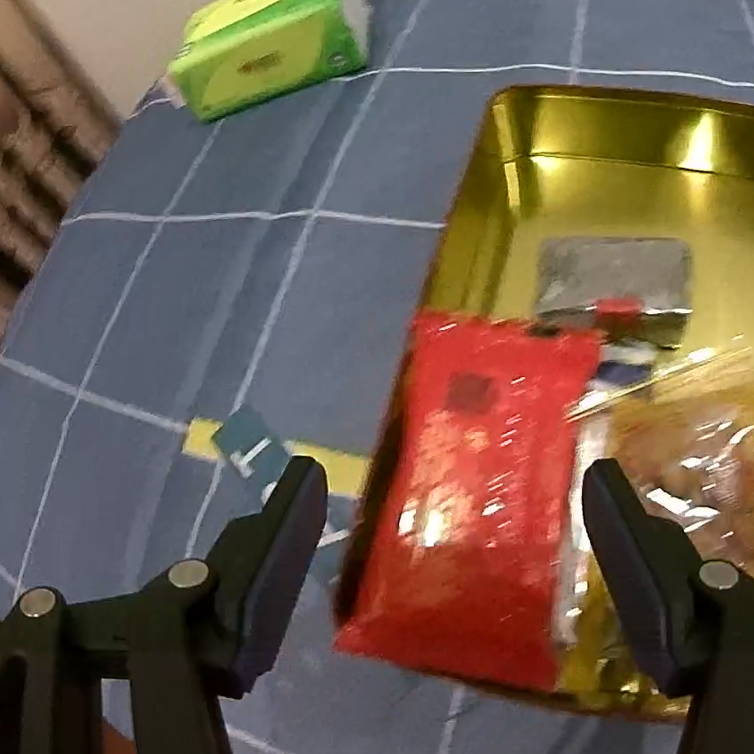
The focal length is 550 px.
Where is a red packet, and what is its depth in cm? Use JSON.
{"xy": [459, 575], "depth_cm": 13.6}
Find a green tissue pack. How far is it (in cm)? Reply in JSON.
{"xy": [292, 30], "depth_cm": 30.5}
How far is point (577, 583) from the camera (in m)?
0.144
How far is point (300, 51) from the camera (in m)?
0.320
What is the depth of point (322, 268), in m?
0.263
